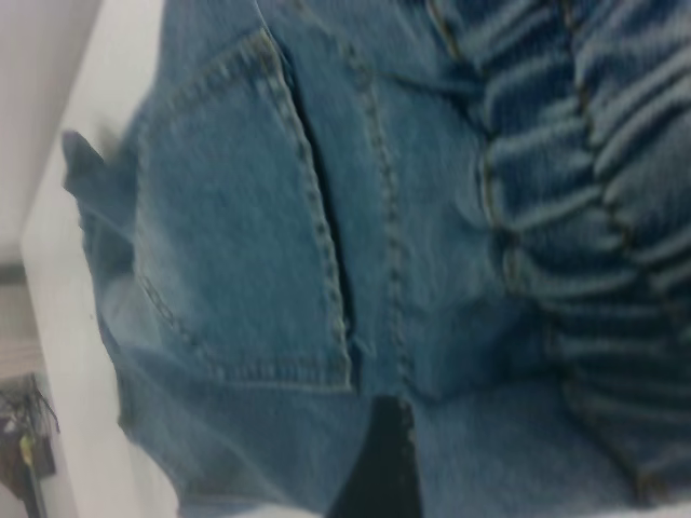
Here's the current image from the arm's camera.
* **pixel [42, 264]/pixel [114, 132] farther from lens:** pixel [42, 264]
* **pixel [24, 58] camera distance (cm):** 56.9
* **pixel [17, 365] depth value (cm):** 107.2
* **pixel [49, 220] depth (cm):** 77.8
